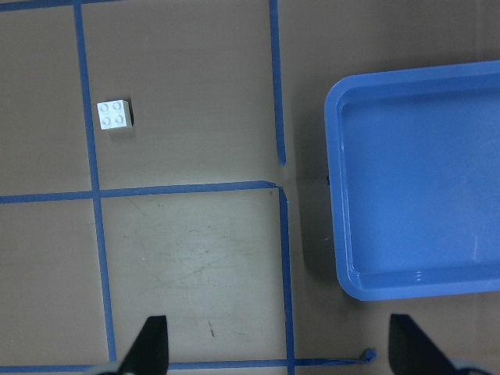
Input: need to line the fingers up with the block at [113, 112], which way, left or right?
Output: left
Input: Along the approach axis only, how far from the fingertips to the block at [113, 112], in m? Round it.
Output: 0.29
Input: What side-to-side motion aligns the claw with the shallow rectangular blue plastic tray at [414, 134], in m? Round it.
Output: right: 0.18
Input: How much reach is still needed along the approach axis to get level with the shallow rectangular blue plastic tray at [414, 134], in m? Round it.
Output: 0.30
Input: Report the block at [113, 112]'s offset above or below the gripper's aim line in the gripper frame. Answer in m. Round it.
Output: up: 0.12
